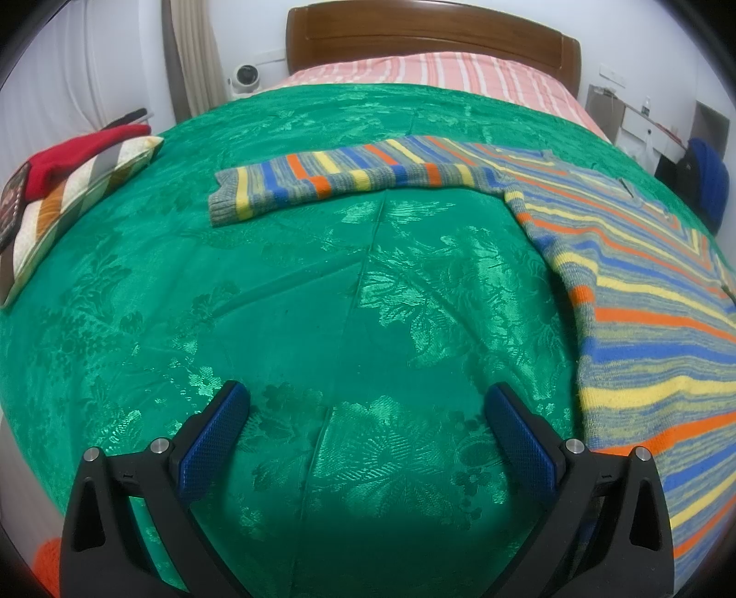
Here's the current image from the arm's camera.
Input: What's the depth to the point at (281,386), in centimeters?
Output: 10.0 cm
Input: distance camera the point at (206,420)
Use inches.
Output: 2.9 in
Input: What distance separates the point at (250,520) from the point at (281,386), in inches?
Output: 2.0 in
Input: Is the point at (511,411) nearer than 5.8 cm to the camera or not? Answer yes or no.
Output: No
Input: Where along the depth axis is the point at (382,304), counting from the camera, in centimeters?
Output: 12.5 cm
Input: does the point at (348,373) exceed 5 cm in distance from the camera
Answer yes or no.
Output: Yes
